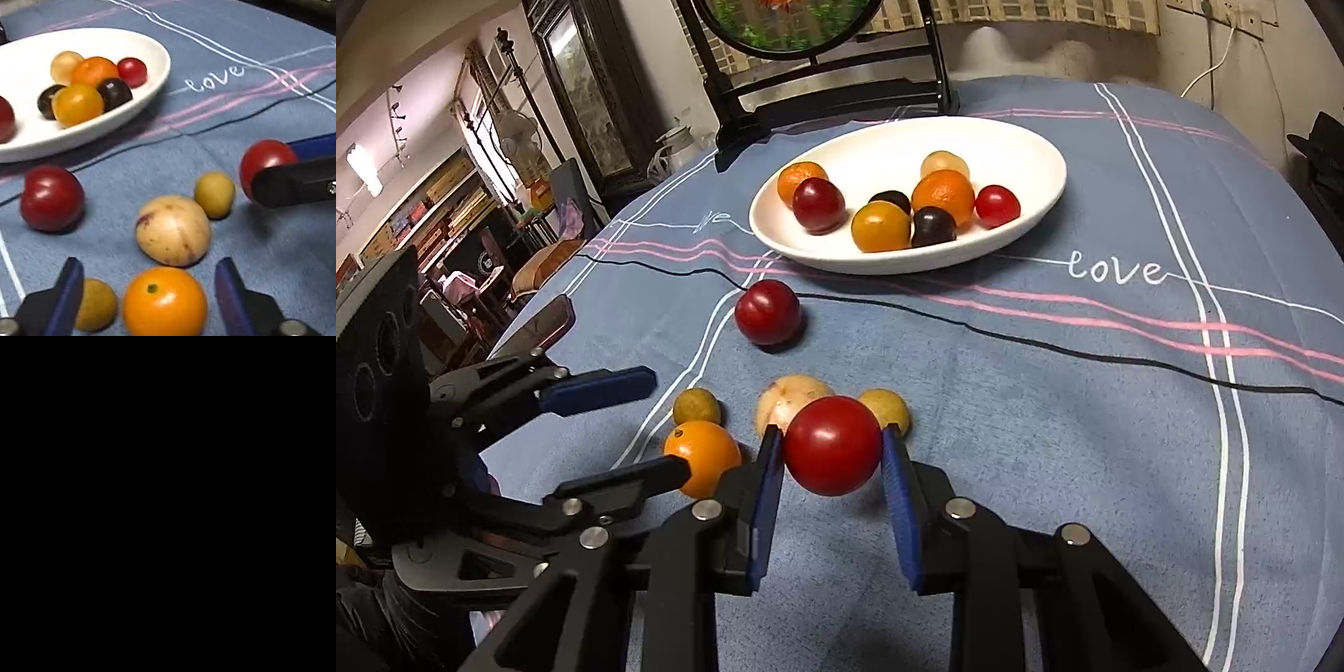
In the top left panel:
**What width must the gripper clear to close on the dark red plum @ (51, 197)?**
0.038 m.

**What's the range from the camera to the pale speckled fruit @ (173, 229)?**
0.163 m.

**quick check: the orange @ (163, 308) or the dark red plum @ (51, 197) closer to cam?**
The orange.

